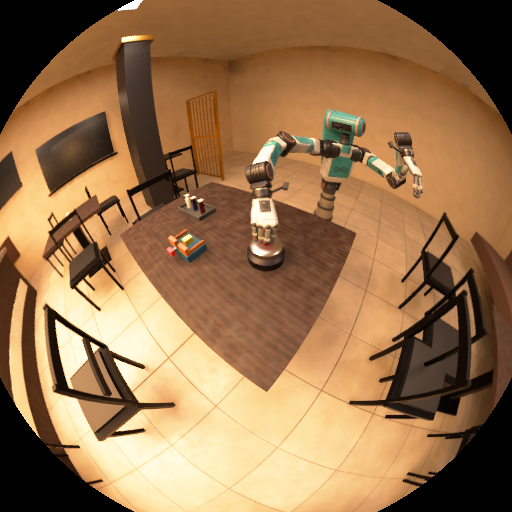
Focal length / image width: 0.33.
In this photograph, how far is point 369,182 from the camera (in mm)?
3408

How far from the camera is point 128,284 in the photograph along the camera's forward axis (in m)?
1.461

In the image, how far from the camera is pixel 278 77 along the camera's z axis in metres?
2.788

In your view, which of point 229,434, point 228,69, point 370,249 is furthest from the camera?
point 228,69

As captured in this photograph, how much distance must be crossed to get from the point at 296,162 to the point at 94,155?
5.165 metres

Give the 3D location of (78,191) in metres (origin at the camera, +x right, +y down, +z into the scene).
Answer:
(-4.008, -1.456, 2.135)

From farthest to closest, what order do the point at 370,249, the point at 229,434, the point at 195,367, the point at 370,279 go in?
the point at 370,249, the point at 370,279, the point at 195,367, the point at 229,434

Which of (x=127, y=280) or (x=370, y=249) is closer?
(x=127, y=280)

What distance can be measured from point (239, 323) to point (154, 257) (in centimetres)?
49.0

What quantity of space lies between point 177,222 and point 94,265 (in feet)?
3.495

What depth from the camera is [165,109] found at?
2.816 meters

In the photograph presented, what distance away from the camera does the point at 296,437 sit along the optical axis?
614 millimetres

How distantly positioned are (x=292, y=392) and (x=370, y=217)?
261.3cm

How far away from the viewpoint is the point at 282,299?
53.1cm

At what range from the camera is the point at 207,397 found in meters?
0.827

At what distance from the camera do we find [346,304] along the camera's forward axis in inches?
51.03

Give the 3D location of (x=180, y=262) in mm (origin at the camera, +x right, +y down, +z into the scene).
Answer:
(-308, 26, 649)

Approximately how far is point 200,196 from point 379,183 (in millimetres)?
4342

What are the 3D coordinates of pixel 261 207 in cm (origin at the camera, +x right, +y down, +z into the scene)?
(1.6, -14.1, 48.4)

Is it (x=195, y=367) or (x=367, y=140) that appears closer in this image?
(x=195, y=367)

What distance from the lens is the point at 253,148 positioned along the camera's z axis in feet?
16.215

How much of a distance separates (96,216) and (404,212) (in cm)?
685.6

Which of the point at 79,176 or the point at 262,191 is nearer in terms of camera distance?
the point at 262,191
